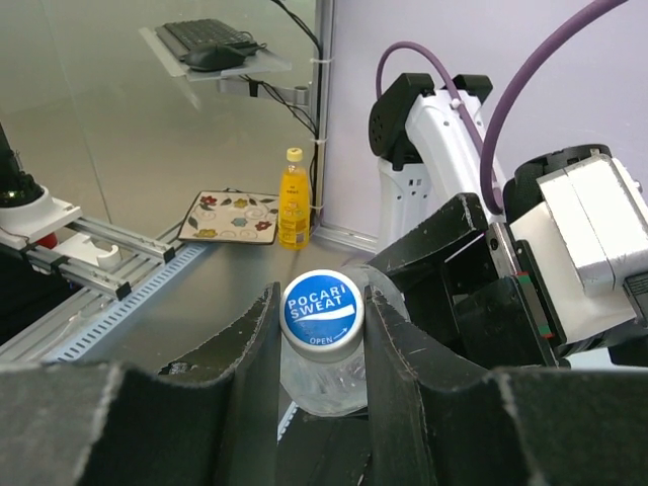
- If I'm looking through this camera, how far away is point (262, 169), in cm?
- About 100.9 centimetres
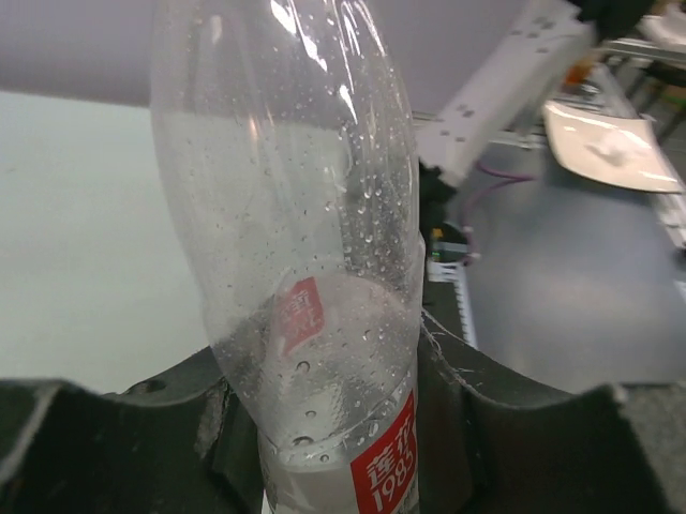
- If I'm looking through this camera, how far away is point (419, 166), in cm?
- About 45.6 centimetres
